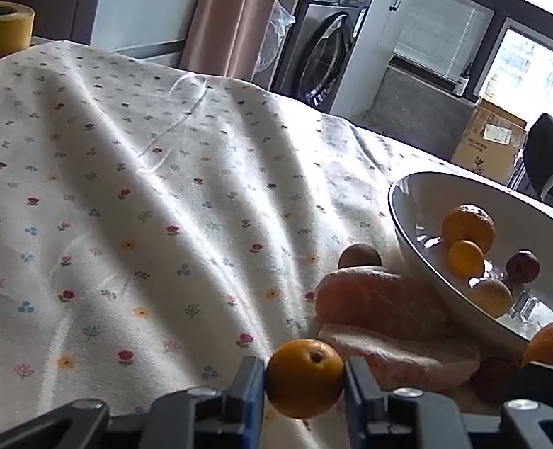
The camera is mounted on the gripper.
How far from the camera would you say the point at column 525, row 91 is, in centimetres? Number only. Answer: 259
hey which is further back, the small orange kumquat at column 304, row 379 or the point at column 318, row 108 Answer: point at column 318, row 108
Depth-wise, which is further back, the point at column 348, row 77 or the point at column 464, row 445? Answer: point at column 348, row 77
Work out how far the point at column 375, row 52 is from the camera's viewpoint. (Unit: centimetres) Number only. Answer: 249
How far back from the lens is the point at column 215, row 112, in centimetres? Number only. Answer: 47
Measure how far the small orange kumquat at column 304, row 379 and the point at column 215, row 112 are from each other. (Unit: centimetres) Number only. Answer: 37
